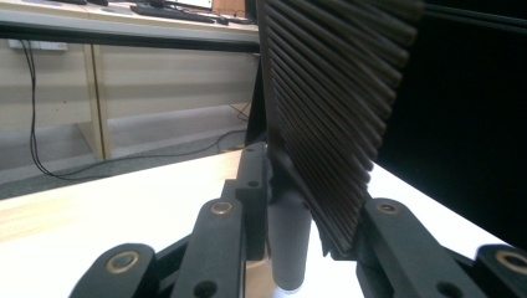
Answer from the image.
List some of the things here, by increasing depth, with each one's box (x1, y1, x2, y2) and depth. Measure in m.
computer monitor: [377, 0, 527, 250], 0.962 m
black keyboard: [131, 4, 215, 24], 1.397 m

